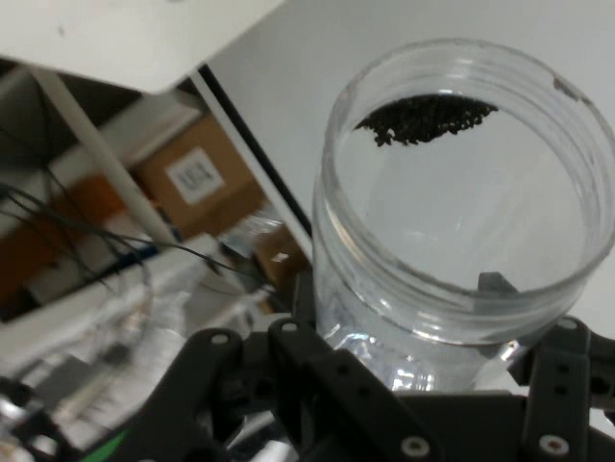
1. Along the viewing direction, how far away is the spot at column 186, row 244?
41.3 in
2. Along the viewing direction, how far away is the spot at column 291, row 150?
41.2 in
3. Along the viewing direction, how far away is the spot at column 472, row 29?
36.3 in
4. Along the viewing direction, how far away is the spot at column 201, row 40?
27.9 in
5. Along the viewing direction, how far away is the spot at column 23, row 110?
49.7 in
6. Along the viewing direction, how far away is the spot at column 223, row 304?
98.5 in
